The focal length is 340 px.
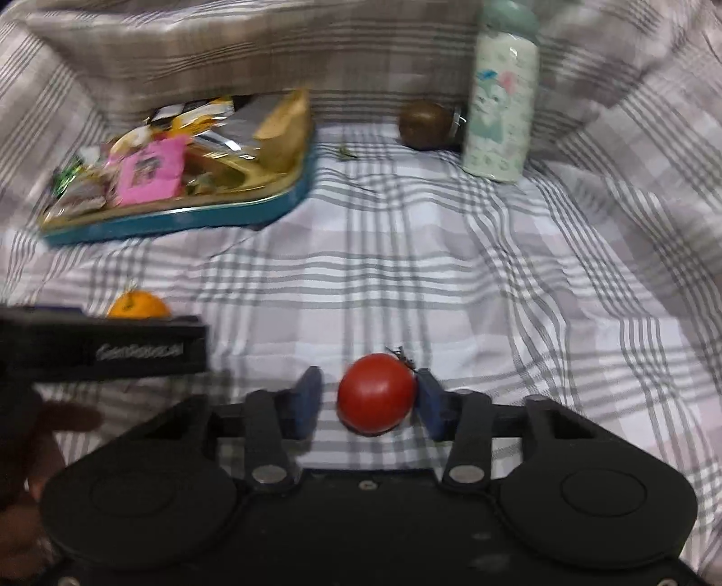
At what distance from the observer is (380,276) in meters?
0.212

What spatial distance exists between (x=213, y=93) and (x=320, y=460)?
41.7cm

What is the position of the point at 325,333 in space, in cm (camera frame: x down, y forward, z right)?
(2.0, 18.3, -2.5)

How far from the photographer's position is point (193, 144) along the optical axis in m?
0.241

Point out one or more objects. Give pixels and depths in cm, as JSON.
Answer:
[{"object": "tomato", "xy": [377, 393], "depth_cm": 12.6}]

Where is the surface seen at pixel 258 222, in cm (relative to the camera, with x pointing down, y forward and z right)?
(-5.4, 23.2, -8.1)

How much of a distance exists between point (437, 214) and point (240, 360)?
0.174 metres

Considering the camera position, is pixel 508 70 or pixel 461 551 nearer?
pixel 461 551

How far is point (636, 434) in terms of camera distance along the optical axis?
5.56 inches

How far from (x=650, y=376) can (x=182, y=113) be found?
0.518 metres

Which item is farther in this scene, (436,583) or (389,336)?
(389,336)

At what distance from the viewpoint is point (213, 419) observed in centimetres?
7.8

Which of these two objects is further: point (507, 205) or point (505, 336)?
point (507, 205)

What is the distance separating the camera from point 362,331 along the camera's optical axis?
0.608 feet

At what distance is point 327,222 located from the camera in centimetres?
24.4

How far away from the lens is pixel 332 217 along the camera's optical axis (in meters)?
0.247

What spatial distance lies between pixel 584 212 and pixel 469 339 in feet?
0.717

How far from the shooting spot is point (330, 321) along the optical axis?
0.189 meters
